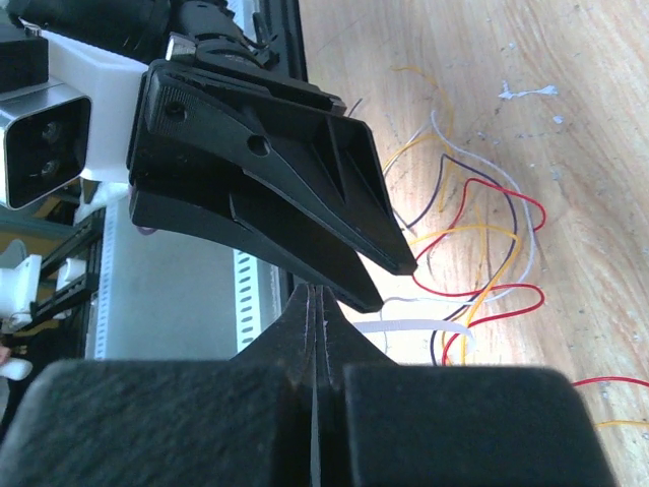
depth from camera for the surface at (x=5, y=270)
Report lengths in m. 0.93
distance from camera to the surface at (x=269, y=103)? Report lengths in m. 0.17
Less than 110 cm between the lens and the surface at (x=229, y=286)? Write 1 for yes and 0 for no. 1
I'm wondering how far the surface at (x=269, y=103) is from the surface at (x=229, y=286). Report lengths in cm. 33
